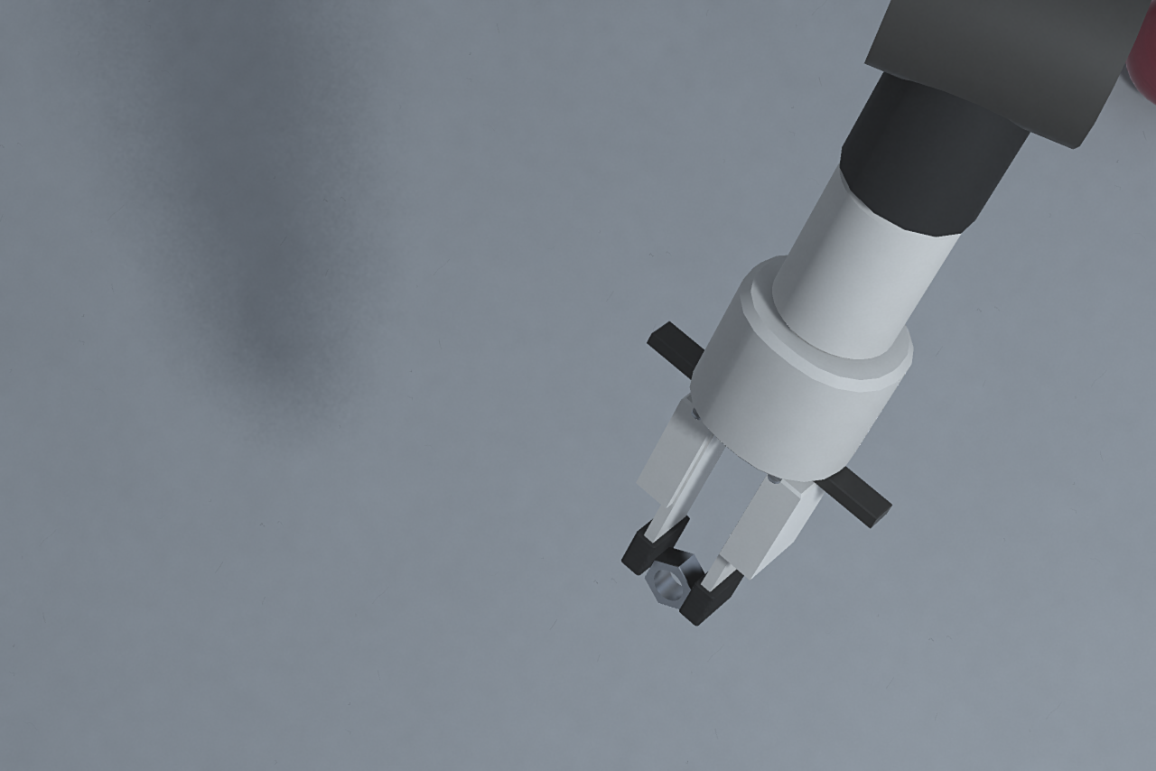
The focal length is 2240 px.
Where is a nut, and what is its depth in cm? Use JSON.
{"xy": [665, 581], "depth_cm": 83.6}
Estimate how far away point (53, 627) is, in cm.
116.4
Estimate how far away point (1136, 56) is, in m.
1.170
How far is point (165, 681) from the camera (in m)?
1.160
